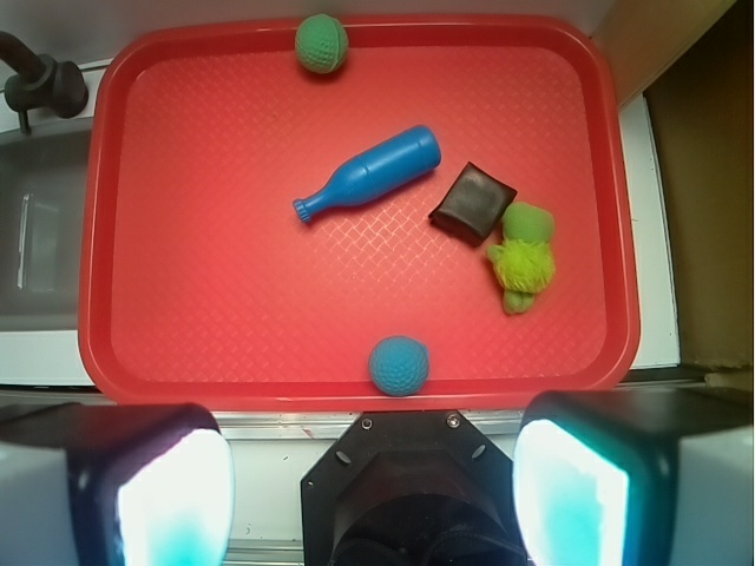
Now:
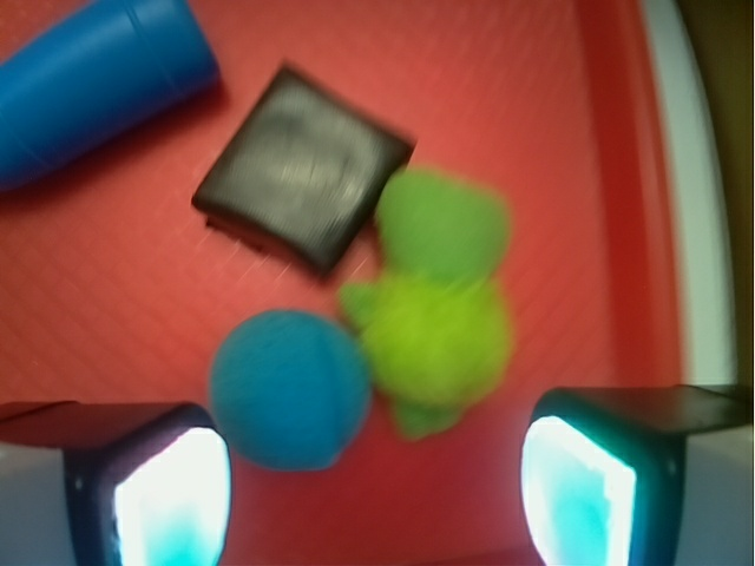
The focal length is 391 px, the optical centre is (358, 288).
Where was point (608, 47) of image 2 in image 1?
[602, 148]
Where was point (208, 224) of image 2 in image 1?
[430, 223]
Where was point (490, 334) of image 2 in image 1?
[546, 260]
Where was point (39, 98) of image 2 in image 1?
[383, 172]
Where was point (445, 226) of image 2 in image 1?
[529, 222]
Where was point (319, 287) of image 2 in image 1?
[472, 250]
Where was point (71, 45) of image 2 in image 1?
[395, 154]
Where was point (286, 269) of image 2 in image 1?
[459, 243]
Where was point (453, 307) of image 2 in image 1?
[532, 250]
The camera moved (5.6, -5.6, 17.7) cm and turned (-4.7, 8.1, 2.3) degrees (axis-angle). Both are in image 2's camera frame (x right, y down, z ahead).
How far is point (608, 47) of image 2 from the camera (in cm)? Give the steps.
Match in image 1: (602, 148)
Lens distortion: too large to triangulate
Depth by eye ≈ 12.5 cm
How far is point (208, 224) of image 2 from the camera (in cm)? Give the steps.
Match in image 1: (430, 223)
Lens distortion: small
Corrected for the turn = (430, 223) rotated by (4.7, -8.1, -2.3) degrees = (371, 189)
Disparity in x = 371 − 208 = 163 px
Pixels from centre = 371 − 358 = 13 px
Depth = (focal length × move right − pixels from centre × move ahead) / disparity = (391 × 5.6 − 13 × 17.7) / 163 = (2189.6 − 230.1) / 163 = 1959.5 / 163 = 12.0 cm
